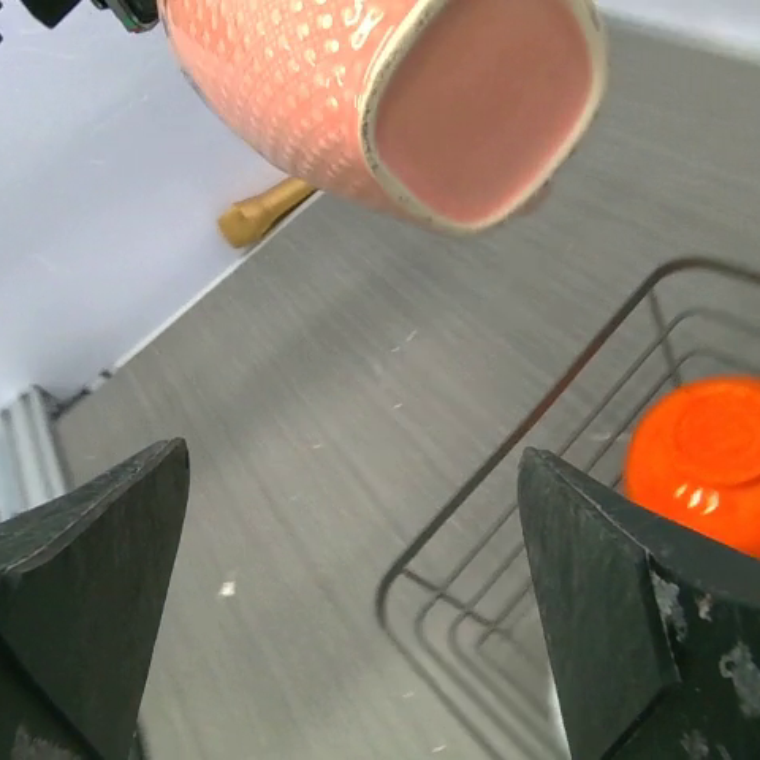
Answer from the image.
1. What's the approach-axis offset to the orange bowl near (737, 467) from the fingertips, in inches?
3.5 inches.
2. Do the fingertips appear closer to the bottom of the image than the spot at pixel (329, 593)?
No.
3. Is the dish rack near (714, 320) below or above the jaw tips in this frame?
Above.
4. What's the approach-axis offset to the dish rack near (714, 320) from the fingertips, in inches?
9.4 inches.
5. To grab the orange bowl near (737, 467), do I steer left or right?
Right.
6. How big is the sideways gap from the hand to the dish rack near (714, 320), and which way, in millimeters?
Right: 237 millimeters.
